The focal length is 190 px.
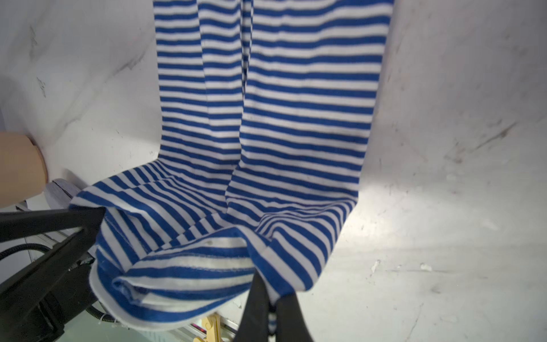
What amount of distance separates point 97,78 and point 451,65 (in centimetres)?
34.0

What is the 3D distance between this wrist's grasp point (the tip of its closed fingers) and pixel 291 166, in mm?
80

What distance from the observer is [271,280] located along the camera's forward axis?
0.257ft

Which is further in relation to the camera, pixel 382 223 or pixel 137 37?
pixel 137 37

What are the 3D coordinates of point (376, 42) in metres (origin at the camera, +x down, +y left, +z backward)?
(-0.072, -0.066, -0.119)

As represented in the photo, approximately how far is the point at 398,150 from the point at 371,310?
0.13m

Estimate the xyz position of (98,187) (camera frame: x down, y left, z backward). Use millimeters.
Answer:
(15, 125, -140)

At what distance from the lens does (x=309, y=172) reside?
0.492ft

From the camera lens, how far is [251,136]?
0.16m

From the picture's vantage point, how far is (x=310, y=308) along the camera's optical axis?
185 mm

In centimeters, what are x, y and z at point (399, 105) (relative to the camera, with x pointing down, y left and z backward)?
(-3.7, -8.4, -12.5)

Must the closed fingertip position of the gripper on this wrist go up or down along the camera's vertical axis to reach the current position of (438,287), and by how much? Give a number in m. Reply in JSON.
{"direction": "down", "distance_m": 0.032}

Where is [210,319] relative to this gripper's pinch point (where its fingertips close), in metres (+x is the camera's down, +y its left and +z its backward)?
(0.122, 0.071, -0.135)

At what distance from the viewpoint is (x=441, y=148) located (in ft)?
0.40

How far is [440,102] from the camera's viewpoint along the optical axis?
0.12m

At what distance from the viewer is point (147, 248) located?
0.417 feet

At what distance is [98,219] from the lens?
131 millimetres

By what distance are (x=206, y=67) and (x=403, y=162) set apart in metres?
0.17

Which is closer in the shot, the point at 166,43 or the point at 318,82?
the point at 318,82

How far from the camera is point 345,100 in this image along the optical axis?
0.430 ft

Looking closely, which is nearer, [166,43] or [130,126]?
[166,43]

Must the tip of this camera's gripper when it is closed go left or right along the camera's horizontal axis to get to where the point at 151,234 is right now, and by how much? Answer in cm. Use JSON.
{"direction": "left", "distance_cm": 8.1}

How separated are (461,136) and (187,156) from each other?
0.21 meters

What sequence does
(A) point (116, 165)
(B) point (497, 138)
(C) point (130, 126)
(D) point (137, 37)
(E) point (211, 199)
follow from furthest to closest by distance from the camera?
(A) point (116, 165)
(C) point (130, 126)
(D) point (137, 37)
(E) point (211, 199)
(B) point (497, 138)

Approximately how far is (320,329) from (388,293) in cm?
7.8

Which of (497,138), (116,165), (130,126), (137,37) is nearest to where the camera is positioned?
(497,138)

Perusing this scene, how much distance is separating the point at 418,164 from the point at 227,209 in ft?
0.48
